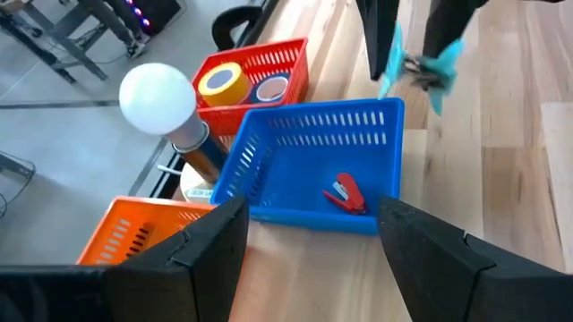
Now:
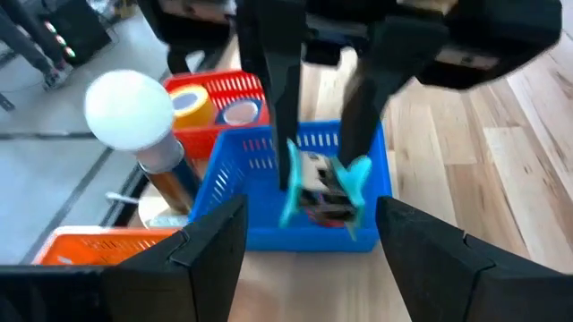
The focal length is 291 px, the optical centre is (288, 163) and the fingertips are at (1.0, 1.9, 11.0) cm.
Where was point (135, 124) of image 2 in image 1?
[159, 113]
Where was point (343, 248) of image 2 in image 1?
[354, 230]
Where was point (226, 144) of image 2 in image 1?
[251, 123]
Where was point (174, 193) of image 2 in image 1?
[205, 168]
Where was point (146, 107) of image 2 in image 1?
[168, 97]
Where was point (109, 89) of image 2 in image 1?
[139, 82]
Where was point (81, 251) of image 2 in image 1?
[135, 216]
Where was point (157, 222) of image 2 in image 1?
[193, 193]
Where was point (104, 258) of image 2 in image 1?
[155, 222]
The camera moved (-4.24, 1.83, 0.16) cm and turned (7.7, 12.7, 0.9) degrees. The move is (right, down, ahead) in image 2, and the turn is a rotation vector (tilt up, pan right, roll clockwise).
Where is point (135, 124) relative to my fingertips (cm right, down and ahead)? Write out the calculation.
In image 1: (159, 113)
Lens distortion: small
Corrected for the turn = (159, 113) rotated by (-7.7, -12.7, -0.9) degrees = (74, 151)
Shift in x = 74 − 135 = -61 px
Pixels from centre = 74 − 288 = -214 px
Depth = (focal length × move right − pixels from centre × move ahead) / shift = (291 × (-4.24) − (-214) × 0.16) / (-61) = (-1233.84 − (-34.24)) / (-61) = -1199.6 / (-61) = 19.7 cm
Right of the camera = (x − centre x) × depth / focal length = (135 − 288) × 19.7 / 291 = -10.4 cm
Down from the camera = (y − centre y) × depth / focal length = (124 − 163) × 19.7 / 291 = -2.6 cm
Offset = (right, down, depth) − fingertips = (-10.4, -2.6, 19.7) − (1.0, 1.9, 11.0) = (-11.4, -4.5, 8.7) cm
Between the fingers? no
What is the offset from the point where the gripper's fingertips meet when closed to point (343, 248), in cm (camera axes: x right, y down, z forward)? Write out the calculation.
In image 1: (354, 230)
Lens distortion: small
Corrected for the turn = (354, 230) rotated by (-7.7, -12.7, -0.9) degrees = (291, 270)
Shift in x = 291 − 343 = -52 px
Pixels from centre = 291 − 288 = 3 px
Depth = (focal length × move right − pixels from centre × move ahead) / shift = (291 × (-4.24) − 3 × 0.16) / (-52) = (-1233.84 − 0.48) / (-52) = -1234.32 / (-52) = 23.7 cm
Right of the camera = (x − centre x) × depth / focal length = (343 − 288) × 23.7 / 291 = 4.5 cm
Down from the camera = (y − centre y) × depth / focal length = (248 − 163) × 23.7 / 291 = 6.9 cm
Offset = (right, down, depth) − fingertips = (4.5, 6.9, 23.7) − (1.0, 1.9, 11.0) = (3.5, 5.0, 12.7) cm
Between the fingers? no
